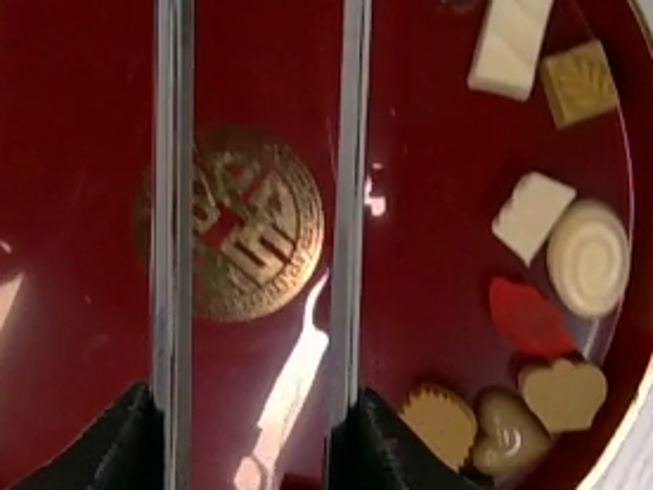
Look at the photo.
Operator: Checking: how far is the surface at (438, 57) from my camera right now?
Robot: Depth: 12.7 inches.
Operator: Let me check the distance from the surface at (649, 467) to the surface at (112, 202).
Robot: That's roughly 8.4 inches.
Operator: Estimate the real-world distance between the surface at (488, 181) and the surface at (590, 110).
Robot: I'd say 1.6 inches.
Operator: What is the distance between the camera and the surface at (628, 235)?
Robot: Maybe 12.4 inches.
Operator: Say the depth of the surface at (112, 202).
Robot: It's about 13.2 inches away.
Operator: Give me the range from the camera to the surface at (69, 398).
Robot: 13.5 inches.
